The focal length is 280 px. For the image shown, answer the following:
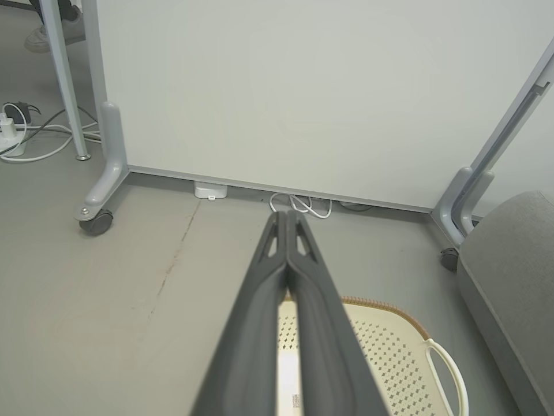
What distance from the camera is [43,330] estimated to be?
492 mm

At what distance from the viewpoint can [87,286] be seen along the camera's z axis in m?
0.566

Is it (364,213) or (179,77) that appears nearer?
(179,77)

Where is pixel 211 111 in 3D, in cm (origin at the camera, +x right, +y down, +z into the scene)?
(-15.3, -22.8, 66.5)

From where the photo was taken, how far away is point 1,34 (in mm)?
1583

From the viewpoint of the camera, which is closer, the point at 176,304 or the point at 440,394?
the point at 440,394

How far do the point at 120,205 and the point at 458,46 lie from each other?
2.919 feet

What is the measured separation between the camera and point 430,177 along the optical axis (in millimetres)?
787

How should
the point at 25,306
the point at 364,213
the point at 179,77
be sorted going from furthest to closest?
the point at 364,213
the point at 179,77
the point at 25,306

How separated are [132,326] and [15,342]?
17.9 centimetres

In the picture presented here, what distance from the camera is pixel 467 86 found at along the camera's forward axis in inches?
24.55

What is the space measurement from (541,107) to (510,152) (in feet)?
0.438

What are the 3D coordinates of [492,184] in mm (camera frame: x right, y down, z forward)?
(658, -71, 806)

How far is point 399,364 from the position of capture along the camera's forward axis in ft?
1.520

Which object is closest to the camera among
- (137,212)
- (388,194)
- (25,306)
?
(25,306)

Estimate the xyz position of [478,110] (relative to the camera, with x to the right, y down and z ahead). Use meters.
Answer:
(0.505, -0.245, 0.657)

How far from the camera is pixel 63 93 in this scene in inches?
30.26

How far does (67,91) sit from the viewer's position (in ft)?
2.516

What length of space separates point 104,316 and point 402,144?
0.766 metres

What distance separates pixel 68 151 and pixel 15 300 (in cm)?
53.2

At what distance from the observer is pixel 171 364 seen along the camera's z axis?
1.595 feet

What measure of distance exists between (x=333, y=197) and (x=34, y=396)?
0.737m

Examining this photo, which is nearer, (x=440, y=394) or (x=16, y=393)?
(x=440, y=394)
